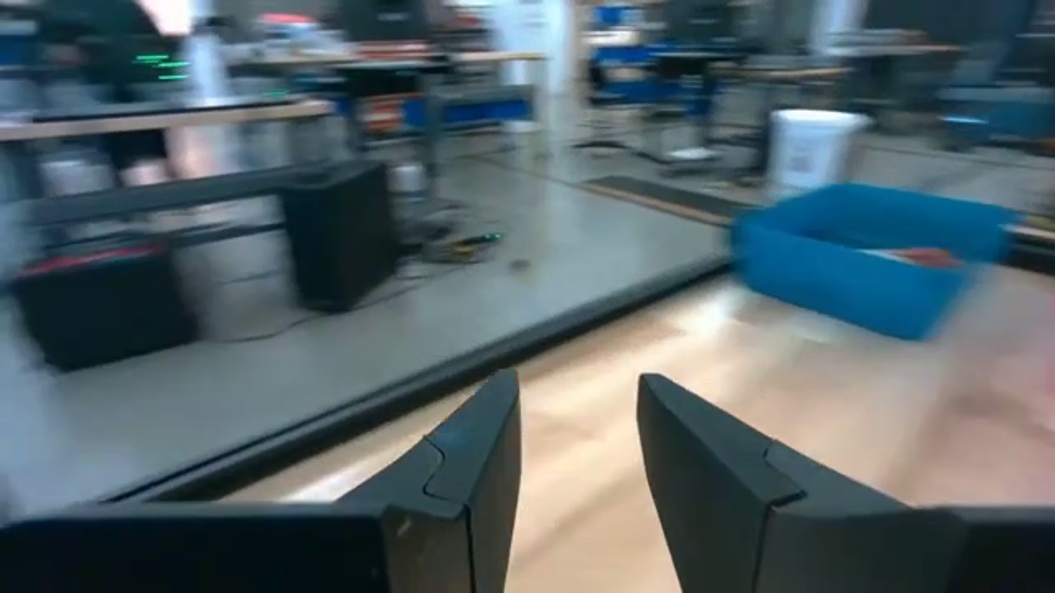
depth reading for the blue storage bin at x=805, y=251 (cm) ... 47.6
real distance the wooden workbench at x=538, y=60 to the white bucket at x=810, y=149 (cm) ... 277.8
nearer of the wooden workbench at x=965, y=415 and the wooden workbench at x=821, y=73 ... wooden workbench at x=965, y=415
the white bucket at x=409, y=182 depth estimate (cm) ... 355.8
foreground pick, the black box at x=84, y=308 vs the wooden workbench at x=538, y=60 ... black box
